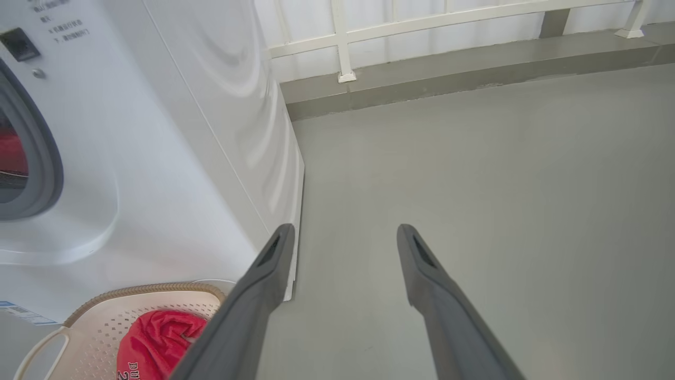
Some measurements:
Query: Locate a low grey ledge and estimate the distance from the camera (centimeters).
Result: <474, 68>, 86.1 centimetres
